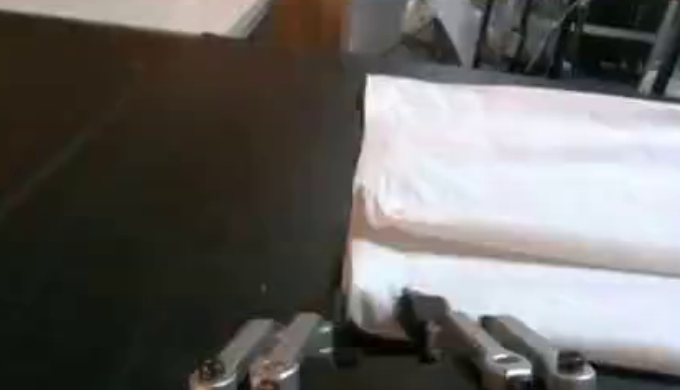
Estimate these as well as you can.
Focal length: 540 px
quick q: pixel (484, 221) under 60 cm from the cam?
Yes
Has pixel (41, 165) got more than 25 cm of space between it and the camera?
Yes
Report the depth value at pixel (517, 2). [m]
About 3.377 m
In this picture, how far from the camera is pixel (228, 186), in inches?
About 12.6 in
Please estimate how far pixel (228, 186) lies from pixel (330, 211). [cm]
About 6.2 cm
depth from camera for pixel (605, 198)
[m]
About 0.336 m
